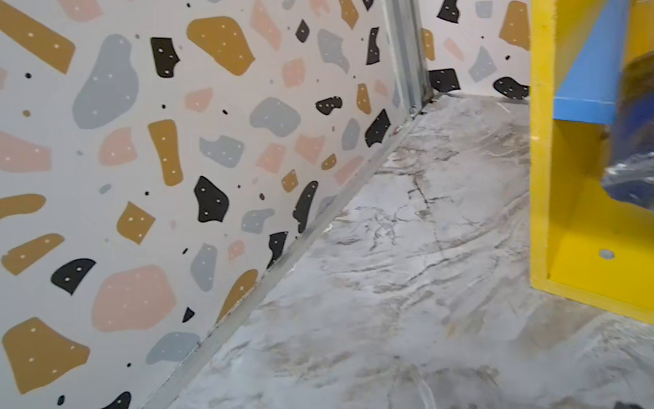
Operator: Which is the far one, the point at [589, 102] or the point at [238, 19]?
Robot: The point at [238, 19].
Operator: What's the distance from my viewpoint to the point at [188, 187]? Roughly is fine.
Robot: 39cm.
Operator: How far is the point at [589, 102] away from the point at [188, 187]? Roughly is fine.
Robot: 31cm.
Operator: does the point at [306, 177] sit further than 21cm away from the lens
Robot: Yes.
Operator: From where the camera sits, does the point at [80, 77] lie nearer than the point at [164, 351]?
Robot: Yes.
